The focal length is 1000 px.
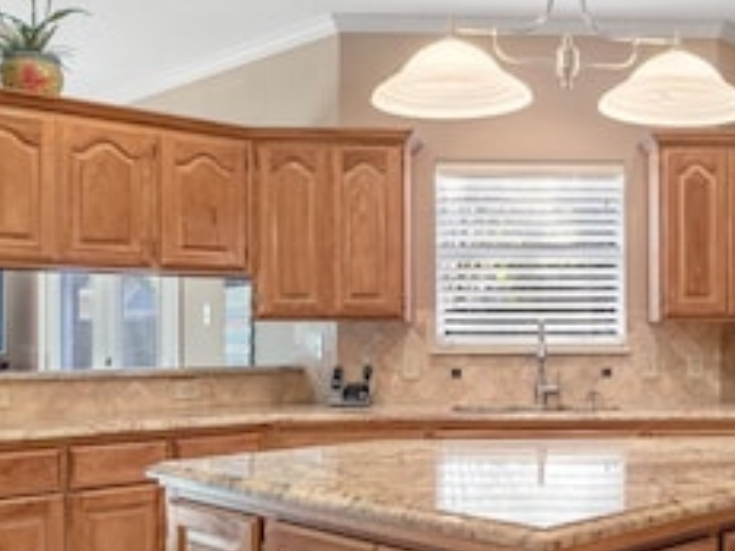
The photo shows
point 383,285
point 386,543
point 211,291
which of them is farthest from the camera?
point 211,291

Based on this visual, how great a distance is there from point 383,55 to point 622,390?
2.02 m

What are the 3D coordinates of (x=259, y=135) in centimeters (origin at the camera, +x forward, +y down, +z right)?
(483, -63, -46)

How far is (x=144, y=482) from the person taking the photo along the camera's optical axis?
13.0 feet

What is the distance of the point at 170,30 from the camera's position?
5.61 meters

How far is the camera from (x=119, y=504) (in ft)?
12.8

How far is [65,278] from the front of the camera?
7632 millimetres

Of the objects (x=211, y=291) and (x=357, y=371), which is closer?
(x=357, y=371)

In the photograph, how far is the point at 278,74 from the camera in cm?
554

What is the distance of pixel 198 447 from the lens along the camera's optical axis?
13.4 ft

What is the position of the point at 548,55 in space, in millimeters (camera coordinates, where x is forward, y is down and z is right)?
(4902, -1068, 902)

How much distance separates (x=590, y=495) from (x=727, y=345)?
3210 millimetres

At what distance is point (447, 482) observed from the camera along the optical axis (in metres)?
2.13

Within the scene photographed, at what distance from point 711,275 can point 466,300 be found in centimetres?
121

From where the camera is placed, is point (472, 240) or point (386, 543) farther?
point (472, 240)

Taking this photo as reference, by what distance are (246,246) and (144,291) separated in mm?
2182

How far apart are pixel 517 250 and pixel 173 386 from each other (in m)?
1.73

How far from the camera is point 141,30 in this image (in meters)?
5.65

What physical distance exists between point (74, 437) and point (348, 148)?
5.95 feet

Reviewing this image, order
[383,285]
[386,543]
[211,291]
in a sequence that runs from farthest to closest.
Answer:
[211,291] → [383,285] → [386,543]

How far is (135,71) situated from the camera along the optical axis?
6.61 m

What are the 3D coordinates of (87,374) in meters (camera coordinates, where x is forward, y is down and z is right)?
(4.54, 0.43, -1.15)

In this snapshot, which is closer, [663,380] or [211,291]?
[663,380]
